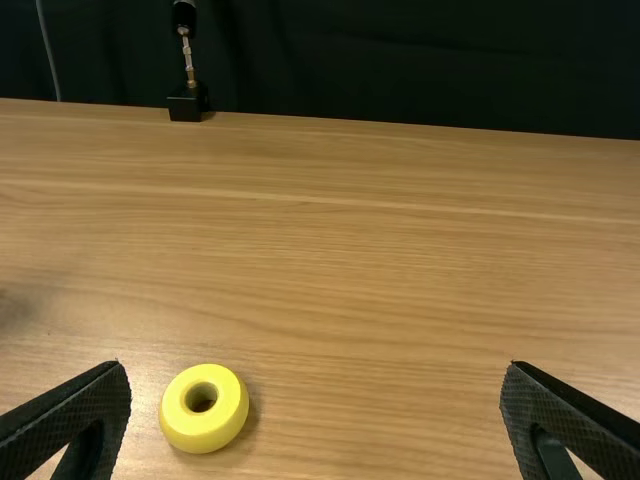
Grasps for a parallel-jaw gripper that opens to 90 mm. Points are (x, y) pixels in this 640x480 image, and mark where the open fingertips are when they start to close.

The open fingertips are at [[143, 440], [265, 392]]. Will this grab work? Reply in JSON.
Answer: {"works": true}

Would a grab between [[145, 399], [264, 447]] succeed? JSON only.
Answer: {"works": true}

